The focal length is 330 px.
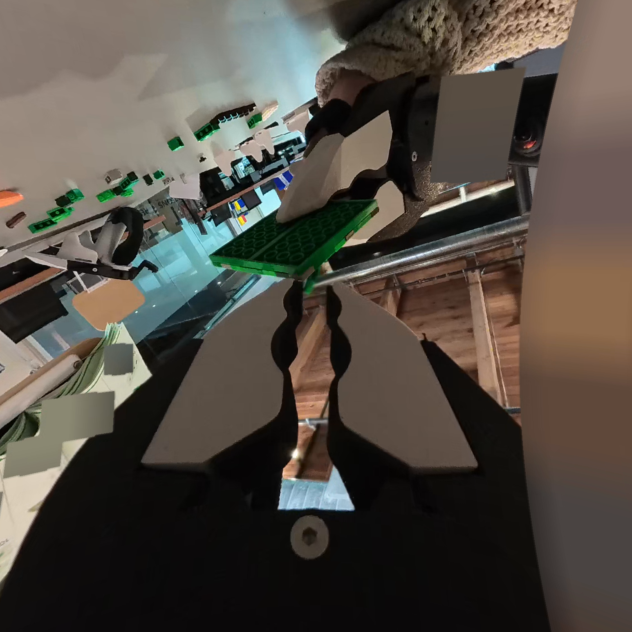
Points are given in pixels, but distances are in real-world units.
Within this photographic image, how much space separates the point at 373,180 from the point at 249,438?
15.9cm

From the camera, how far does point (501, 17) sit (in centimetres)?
21.0

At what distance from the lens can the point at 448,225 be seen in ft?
13.38

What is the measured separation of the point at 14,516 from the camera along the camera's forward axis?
385mm

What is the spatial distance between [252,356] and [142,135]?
0.21m

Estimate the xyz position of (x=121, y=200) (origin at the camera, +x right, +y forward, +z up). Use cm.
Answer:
(-27.1, 45.4, 16.2)

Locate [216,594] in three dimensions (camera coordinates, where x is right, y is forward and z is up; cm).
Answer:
(-1.3, 4.4, -3.7)

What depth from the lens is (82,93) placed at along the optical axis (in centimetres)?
12.8

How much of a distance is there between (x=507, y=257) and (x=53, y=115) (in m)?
4.36

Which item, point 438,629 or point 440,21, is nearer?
point 438,629

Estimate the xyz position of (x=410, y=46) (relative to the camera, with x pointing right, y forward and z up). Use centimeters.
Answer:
(6.1, 21.0, 17.5)

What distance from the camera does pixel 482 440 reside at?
69 millimetres

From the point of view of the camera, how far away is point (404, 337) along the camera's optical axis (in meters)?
0.10

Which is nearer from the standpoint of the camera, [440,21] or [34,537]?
[34,537]

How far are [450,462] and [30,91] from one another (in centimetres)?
16.9

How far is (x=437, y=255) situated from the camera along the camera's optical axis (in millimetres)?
3935

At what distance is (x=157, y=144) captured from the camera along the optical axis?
0.836ft

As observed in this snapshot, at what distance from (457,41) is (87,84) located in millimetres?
215

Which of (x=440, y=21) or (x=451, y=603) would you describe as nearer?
(x=451, y=603)

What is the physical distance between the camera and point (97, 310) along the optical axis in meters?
1.77

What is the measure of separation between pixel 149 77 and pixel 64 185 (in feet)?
0.48
